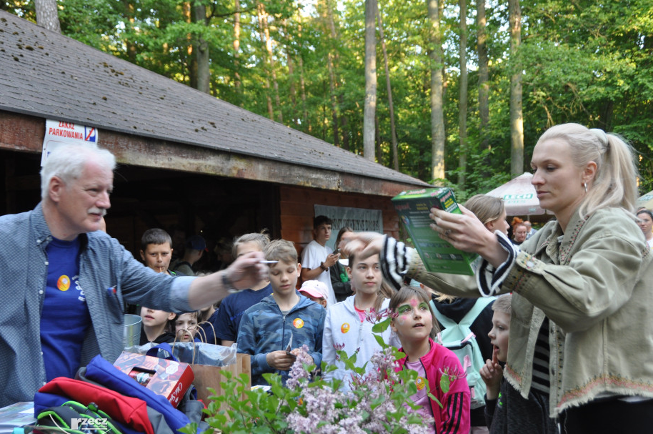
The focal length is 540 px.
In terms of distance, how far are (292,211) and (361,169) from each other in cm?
149

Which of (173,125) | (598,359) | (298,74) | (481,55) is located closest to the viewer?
(598,359)

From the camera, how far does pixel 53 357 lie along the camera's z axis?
2.31m

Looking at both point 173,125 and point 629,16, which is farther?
point 629,16

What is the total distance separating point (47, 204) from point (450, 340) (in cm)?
265

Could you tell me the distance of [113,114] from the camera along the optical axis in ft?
17.3

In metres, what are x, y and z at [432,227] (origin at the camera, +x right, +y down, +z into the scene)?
(0.36, 0.03, 1.84)

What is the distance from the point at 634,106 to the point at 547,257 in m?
20.2

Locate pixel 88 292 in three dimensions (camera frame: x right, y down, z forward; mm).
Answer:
(-1070, 341, 2401)

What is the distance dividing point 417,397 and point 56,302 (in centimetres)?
193

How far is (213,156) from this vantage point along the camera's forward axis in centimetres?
567

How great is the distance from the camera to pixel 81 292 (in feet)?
7.87

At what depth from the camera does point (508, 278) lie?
1.73 metres

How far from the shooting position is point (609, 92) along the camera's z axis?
52.1 feet

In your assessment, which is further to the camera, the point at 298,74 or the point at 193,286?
the point at 298,74

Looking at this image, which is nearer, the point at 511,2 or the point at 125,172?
the point at 125,172

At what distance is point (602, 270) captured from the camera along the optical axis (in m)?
1.73

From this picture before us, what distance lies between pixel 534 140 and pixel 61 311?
2276cm

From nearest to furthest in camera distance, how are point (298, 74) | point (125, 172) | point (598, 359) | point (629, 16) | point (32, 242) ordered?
1. point (598, 359)
2. point (32, 242)
3. point (125, 172)
4. point (629, 16)
5. point (298, 74)

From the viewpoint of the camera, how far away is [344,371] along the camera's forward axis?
10.6 feet

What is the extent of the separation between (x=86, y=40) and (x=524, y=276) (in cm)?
1426

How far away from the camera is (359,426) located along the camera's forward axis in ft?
4.83

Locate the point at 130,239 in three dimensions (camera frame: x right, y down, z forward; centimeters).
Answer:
(-390, 44, 1064)
